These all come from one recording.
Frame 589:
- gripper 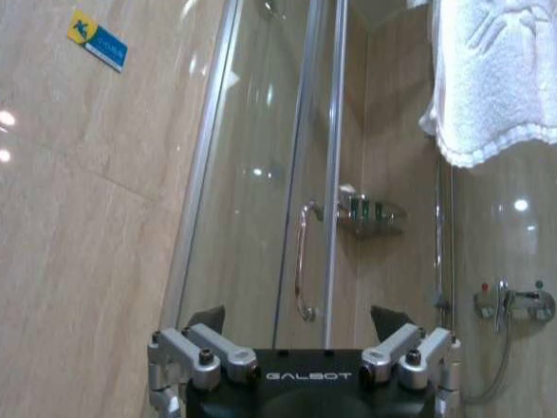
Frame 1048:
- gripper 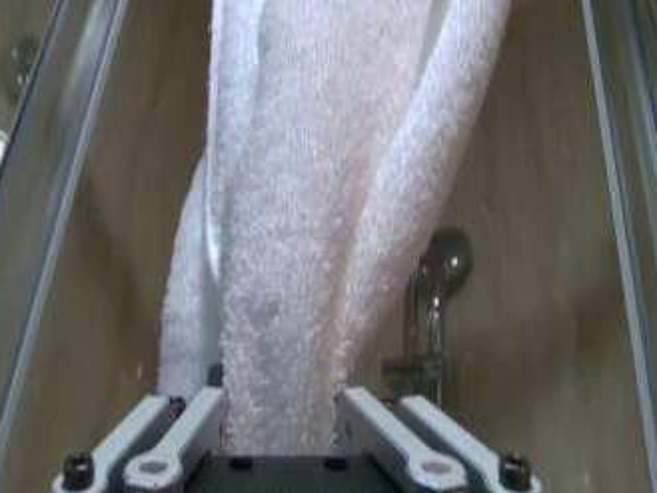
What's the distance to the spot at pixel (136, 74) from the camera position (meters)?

1.259 m

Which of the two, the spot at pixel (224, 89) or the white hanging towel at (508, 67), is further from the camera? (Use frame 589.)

the spot at pixel (224, 89)

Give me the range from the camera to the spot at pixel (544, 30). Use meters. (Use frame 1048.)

1.374 m

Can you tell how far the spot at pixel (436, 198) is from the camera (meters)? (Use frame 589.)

1.206 m

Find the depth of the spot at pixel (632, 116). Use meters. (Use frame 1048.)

0.738 m

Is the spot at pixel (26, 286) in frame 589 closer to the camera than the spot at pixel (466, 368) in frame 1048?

yes

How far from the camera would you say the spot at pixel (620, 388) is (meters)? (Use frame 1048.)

1.049 m

